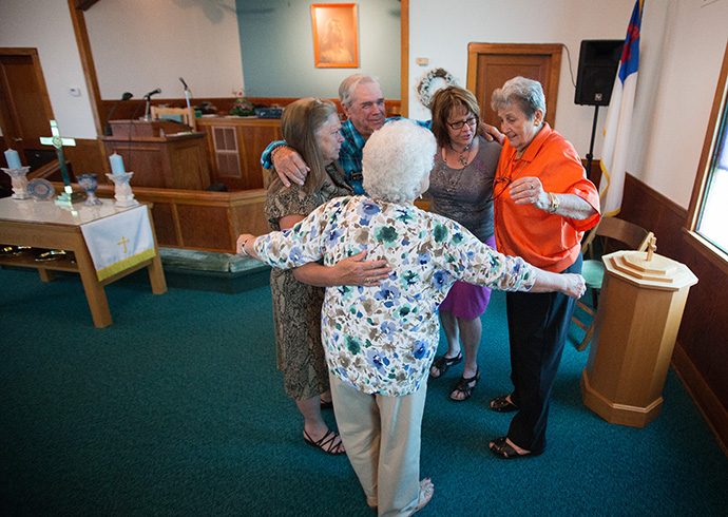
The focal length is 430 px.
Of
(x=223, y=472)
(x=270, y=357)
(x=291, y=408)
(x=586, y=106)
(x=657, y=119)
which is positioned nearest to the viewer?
(x=223, y=472)

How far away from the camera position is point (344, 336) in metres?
1.35

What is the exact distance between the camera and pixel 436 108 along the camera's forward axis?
190 centimetres

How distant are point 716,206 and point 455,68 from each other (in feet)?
11.4

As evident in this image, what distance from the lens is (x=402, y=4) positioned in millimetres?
4977

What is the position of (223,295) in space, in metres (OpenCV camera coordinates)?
(-1.21, 0.32, 3.70)

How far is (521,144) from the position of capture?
163 centimetres

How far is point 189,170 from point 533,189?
13.5 ft

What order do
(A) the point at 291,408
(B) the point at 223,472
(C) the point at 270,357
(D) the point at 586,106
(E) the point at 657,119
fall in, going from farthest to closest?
(D) the point at 586,106 → (E) the point at 657,119 → (C) the point at 270,357 → (A) the point at 291,408 → (B) the point at 223,472

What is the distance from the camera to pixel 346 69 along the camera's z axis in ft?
28.0

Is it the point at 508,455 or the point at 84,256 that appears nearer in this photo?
the point at 508,455

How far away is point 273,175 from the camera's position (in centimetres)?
166

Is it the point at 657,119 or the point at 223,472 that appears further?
the point at 657,119

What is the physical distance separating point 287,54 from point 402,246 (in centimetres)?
864

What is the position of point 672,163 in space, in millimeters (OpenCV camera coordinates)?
(2154, -666, 3016)

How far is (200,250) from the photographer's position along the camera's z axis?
4.03 meters

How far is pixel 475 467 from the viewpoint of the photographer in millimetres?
1938

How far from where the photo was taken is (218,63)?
850cm

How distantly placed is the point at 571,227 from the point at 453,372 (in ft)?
4.20

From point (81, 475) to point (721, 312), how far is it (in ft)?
10.4

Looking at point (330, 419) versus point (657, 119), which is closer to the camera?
point (330, 419)

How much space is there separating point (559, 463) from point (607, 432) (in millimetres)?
372

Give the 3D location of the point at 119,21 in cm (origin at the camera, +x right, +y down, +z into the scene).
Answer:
(-390, -378, 689)
